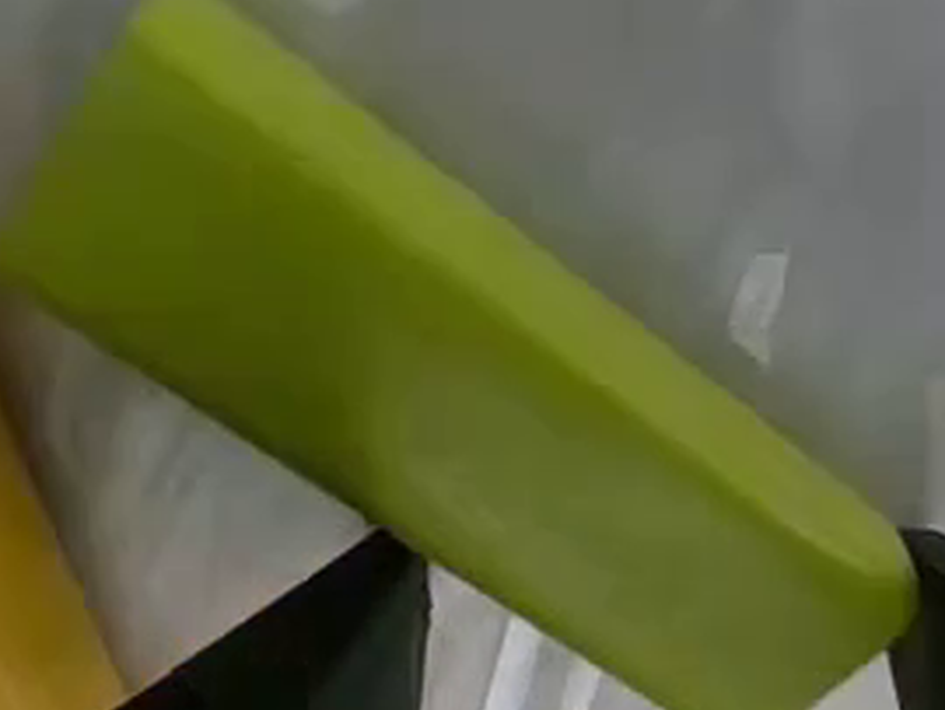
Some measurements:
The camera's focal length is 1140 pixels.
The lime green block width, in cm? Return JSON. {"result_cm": 2.6}
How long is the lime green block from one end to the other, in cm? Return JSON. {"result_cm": 7.8}
